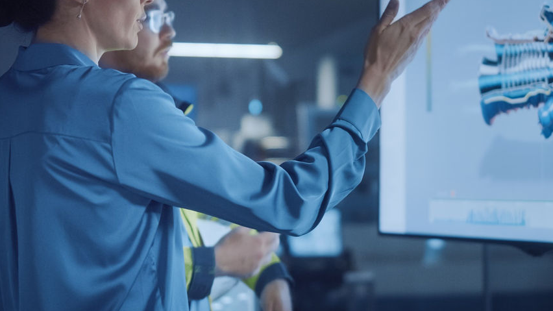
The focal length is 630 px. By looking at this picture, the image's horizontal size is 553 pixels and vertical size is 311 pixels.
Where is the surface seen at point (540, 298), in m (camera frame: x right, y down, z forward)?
(1.05, 0.57, 2.49)

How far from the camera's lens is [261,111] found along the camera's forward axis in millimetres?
2314

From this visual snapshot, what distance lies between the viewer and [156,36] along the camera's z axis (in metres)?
1.72

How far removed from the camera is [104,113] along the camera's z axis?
3.01 feet

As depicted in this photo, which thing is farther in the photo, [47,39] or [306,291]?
[306,291]

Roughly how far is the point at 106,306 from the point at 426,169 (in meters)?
0.94

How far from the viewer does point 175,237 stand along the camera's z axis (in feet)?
3.49

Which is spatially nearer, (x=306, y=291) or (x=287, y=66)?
(x=287, y=66)

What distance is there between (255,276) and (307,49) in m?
0.99

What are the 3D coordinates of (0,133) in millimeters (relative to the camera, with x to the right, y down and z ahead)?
(-427, -35, 1005)

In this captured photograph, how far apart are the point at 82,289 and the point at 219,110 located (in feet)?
4.47

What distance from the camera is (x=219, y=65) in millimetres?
2231

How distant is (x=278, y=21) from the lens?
2287 millimetres

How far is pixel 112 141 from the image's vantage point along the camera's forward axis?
2.98ft

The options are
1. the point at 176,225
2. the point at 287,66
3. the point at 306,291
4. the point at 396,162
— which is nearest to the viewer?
the point at 176,225

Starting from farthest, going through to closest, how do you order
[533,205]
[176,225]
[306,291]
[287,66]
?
[306,291] → [287,66] → [533,205] → [176,225]

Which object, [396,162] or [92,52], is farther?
[396,162]

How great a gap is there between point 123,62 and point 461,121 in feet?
2.91

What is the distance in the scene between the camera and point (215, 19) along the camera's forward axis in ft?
7.26

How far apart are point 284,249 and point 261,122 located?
60 cm

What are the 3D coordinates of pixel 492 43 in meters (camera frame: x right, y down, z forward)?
(0.50, -0.26, 1.46)

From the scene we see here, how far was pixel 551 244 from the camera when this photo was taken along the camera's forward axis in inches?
52.3

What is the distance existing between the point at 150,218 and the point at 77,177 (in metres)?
0.13
